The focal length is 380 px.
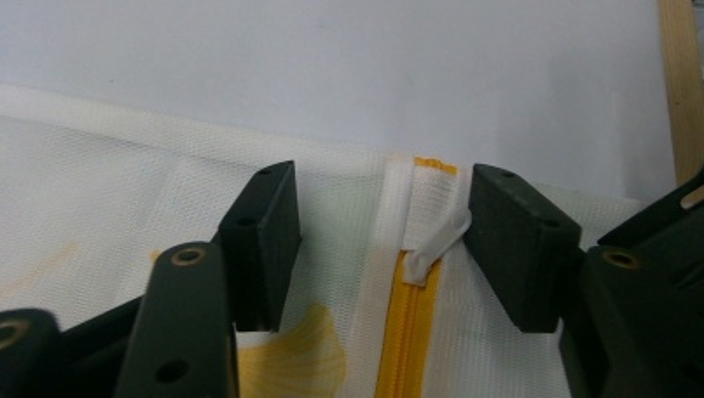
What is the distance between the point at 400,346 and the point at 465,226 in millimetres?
36

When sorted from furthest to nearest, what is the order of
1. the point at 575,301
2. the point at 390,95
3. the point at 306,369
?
the point at 390,95
the point at 306,369
the point at 575,301

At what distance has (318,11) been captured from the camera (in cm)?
13.7

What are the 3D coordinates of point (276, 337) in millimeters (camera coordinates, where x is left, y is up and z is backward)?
(19, -36, -97)

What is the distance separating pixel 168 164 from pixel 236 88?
33 millimetres

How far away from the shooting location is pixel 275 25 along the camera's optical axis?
5.28 inches

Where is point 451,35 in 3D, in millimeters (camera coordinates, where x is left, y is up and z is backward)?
(-36, 59, -136)

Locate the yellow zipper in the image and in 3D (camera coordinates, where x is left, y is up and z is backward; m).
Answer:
[406,343], at (-0.014, -0.037, -0.096)

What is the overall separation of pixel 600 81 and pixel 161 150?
0.148m

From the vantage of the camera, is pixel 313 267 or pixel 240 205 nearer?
pixel 240 205

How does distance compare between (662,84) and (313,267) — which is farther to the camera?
(662,84)

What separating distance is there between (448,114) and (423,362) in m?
0.076

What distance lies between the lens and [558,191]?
0.114 meters

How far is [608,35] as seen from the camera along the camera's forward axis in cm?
13.9

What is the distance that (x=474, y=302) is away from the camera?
0.100 meters

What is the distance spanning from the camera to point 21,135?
114mm

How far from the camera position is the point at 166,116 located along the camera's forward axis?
0.390 feet

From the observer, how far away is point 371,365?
0.310 feet
